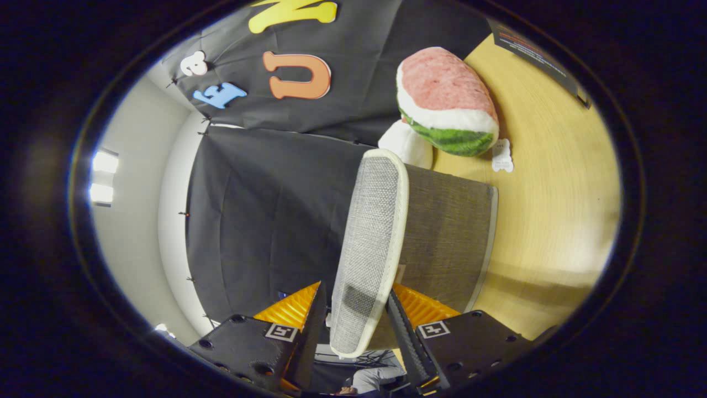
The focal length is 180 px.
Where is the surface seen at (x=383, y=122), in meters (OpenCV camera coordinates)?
(0.111, -0.415, 0.730)

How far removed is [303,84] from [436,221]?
773 mm

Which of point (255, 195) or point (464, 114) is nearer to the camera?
point (464, 114)

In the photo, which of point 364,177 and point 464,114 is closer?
point 364,177

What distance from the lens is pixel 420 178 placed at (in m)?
0.159

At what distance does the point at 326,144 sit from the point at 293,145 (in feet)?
0.688

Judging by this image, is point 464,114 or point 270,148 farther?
point 270,148

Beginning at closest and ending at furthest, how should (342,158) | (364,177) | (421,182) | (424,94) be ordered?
1. (364,177)
2. (421,182)
3. (424,94)
4. (342,158)

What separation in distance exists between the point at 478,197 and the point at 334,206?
34.47 inches

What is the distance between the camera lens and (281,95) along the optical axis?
2.124ft

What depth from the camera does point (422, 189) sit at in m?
0.159

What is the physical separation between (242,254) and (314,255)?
20.69 inches

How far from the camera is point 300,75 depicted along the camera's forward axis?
19.71 inches

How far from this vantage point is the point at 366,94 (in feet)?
1.883

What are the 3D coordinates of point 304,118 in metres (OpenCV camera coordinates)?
(-0.288, -0.514, 0.819)

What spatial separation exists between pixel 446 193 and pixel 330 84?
0.676 m

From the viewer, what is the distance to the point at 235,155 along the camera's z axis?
994 mm

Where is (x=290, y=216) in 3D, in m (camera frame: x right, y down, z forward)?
(-0.412, 0.099, 1.018)

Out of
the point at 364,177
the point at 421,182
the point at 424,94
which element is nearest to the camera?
the point at 364,177

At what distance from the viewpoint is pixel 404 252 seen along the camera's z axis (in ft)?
0.493

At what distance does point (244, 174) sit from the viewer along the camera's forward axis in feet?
3.313

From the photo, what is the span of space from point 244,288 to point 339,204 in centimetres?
101.8

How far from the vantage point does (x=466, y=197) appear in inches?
7.05
